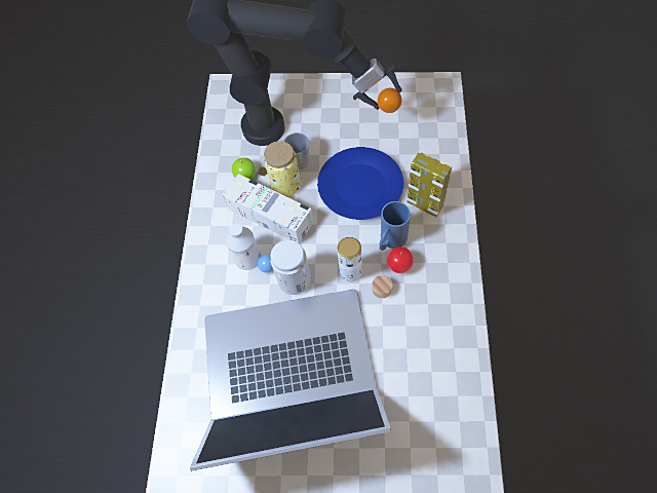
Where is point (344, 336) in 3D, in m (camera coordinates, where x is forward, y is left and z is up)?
(1.313, -0.036, -0.202)

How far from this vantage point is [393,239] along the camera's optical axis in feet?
4.523

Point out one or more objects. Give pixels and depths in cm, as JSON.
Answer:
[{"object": "bottle", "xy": [242, 247], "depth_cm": 132.4}, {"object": "jar", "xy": [282, 167], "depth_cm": 139.3}, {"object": "mug", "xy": [394, 232], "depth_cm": 134.6}]

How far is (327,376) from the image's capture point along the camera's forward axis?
50.22 inches

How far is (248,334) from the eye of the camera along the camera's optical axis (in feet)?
4.369

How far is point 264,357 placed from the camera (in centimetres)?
130.3

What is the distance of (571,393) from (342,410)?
4.272 feet

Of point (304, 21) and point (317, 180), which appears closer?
point (304, 21)

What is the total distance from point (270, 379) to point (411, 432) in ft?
1.056

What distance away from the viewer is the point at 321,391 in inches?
49.66

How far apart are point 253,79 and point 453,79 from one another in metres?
0.602

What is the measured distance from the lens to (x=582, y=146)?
260.0 centimetres

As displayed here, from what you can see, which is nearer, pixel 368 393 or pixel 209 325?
pixel 368 393

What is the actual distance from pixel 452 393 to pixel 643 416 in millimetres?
1222

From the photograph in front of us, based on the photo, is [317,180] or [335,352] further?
[317,180]

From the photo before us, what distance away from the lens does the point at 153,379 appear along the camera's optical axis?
2.243 m

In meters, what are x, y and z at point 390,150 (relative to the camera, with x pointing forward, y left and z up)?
(1.551, -0.166, 0.256)

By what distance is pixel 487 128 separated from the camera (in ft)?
8.779
